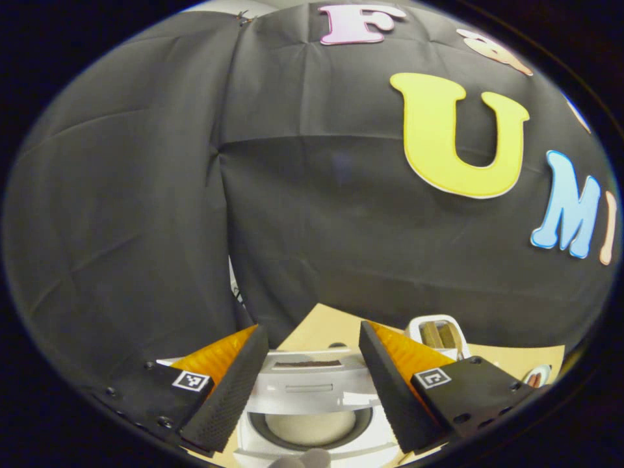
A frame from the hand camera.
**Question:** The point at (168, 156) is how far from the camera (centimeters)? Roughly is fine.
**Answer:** 47 centimeters

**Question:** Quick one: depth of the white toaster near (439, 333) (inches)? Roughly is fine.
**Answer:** 13 inches

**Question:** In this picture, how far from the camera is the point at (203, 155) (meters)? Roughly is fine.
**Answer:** 0.56 meters

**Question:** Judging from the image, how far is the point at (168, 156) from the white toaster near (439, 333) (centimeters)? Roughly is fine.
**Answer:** 87 centimeters

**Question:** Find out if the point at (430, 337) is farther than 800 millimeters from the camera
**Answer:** no

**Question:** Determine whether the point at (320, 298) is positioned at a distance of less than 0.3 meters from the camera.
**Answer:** no

